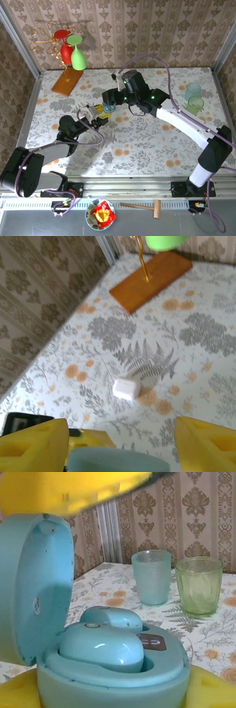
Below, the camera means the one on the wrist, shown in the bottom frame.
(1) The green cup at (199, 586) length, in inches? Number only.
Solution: 4.3
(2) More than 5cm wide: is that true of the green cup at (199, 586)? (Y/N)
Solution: Y.
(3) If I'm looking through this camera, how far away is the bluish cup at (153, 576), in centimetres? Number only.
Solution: 58.9
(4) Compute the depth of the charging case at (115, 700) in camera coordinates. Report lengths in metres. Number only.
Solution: 0.062
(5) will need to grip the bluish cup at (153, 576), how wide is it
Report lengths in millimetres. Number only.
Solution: 69
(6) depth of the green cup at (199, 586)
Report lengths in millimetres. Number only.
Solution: 529
